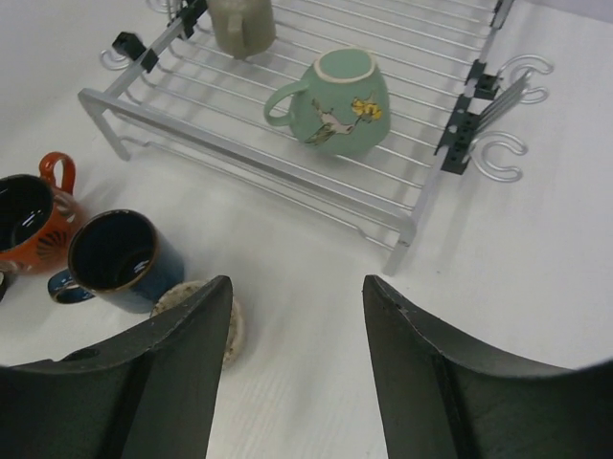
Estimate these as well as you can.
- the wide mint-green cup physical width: 9cm.
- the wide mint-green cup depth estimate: 30cm.
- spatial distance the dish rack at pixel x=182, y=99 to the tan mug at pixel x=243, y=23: 12cm.
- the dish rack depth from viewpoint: 43cm.
